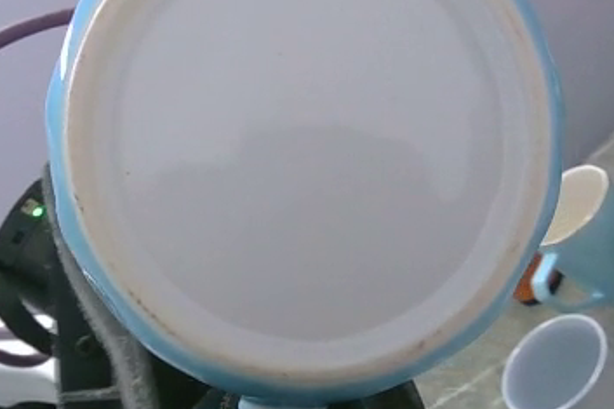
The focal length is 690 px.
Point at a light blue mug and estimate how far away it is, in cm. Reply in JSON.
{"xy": [287, 202], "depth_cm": 10.0}
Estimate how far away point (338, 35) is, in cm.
9.7
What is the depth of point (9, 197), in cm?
73.2
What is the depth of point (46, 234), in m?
0.295
